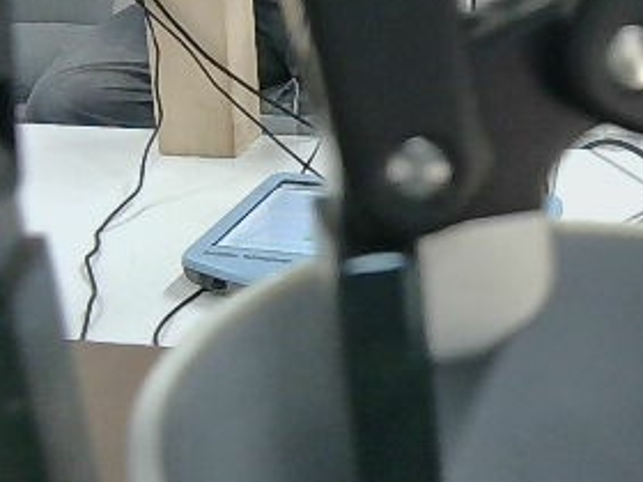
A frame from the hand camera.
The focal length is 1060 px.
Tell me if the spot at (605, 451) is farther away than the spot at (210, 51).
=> No
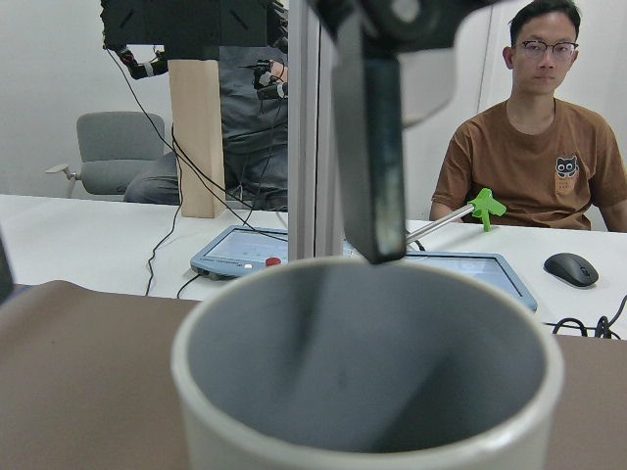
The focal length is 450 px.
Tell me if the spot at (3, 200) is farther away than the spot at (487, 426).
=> Yes
